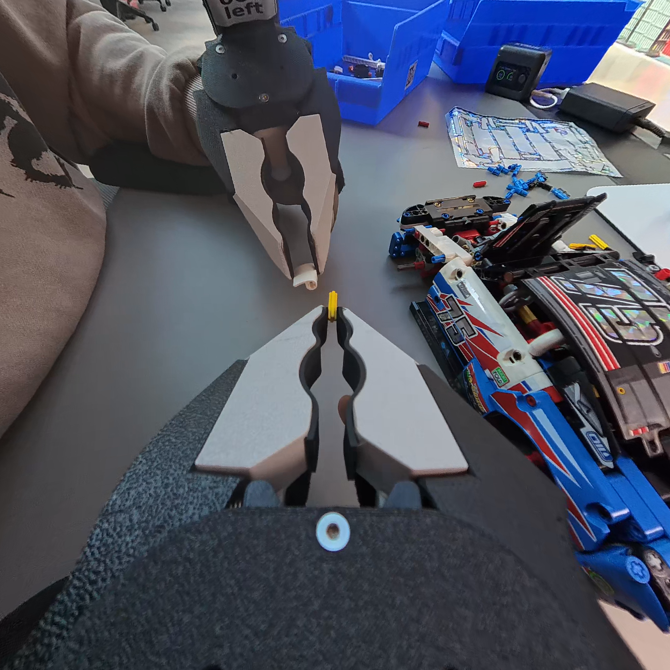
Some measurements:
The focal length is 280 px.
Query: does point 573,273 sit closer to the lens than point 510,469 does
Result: nope
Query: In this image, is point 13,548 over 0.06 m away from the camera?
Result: yep
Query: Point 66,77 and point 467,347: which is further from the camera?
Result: point 66,77
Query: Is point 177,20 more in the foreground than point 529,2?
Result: nope
